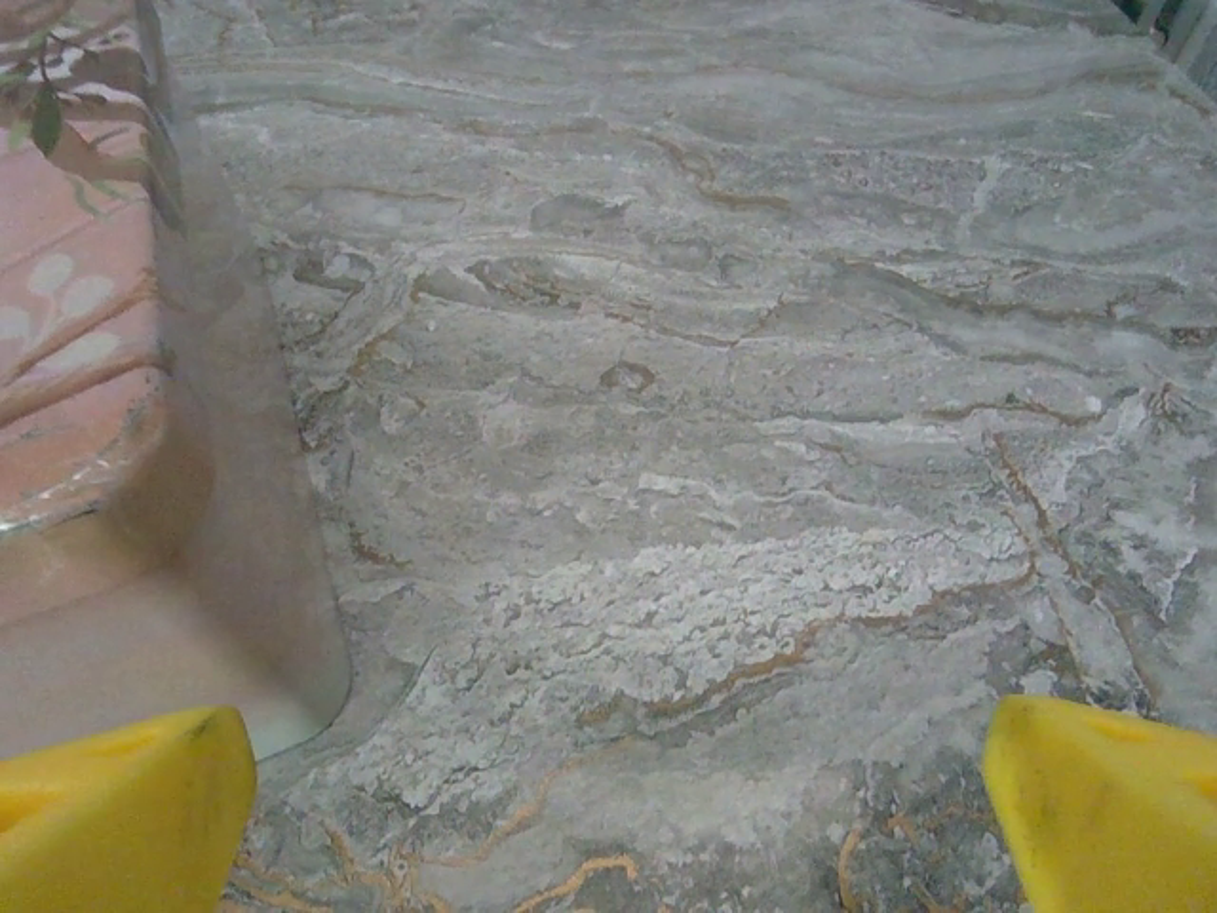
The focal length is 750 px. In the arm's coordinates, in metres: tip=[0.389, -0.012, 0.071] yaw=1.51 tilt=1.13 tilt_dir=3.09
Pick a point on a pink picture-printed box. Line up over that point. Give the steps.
Pink picture-printed box: pixel (166, 584)
Where the gripper would land: (624, 841)
Gap right in the picture ≈ -0.058 m
Gap up in the picture ≈ 0.016 m
Picture right, in the arm's axes = (cos(yaw), sin(yaw)) = (cos(1.51), sin(1.51)) = (0.061, 0.998)
Picture up, in the arm's axes = (-sin(yaw), cos(yaw)) = (-0.998, 0.061)
Move = gap right * picture right + gap up * picture up = -0.058 * (0.061, 0.998) + 0.016 * (-0.998, 0.061) = (-0.020, -0.057) m
Target = tip + move = (0.389, -0.012) + (-0.020, -0.057) = (0.369, -0.069) m
Distance to move = sqrt((-0.020)^2 + (-0.057)^2) = 0.060 m
Lined up already (within 0.02 m)? 0.060 >= 0.02, so no
